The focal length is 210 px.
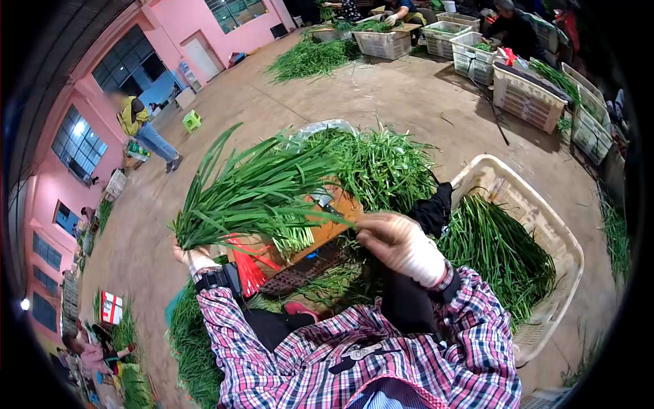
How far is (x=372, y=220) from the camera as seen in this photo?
31.1 cm

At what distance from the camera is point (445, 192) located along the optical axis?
1.959 ft

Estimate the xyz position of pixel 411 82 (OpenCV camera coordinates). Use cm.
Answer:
(81.4, -99.9, 158.4)

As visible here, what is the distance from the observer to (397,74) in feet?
5.709

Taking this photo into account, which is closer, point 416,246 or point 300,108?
point 416,246

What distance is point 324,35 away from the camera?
249.6cm

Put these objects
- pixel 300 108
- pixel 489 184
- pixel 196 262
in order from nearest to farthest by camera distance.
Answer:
pixel 196 262 → pixel 489 184 → pixel 300 108

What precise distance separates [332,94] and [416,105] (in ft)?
2.764

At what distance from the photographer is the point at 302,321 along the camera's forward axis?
0.658 m

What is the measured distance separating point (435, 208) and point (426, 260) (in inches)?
14.82

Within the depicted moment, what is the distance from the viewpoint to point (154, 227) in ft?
5.679

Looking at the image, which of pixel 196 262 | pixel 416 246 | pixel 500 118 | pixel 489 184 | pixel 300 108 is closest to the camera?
pixel 416 246

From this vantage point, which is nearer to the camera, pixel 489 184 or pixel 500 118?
pixel 489 184

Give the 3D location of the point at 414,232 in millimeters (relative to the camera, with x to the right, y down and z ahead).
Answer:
(138, 59, 287)

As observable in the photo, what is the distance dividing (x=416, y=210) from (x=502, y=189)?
17.10 inches

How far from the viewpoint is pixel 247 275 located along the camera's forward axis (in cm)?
73.4

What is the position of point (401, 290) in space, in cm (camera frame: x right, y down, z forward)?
(20.1, 24.7, 45.8)

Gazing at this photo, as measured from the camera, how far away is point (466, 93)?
1.294 metres

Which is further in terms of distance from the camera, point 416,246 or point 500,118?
point 500,118

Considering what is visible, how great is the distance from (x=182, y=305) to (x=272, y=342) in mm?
768

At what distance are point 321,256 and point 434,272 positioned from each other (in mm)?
652

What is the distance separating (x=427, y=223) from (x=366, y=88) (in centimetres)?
155.1

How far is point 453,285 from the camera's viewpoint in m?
0.255
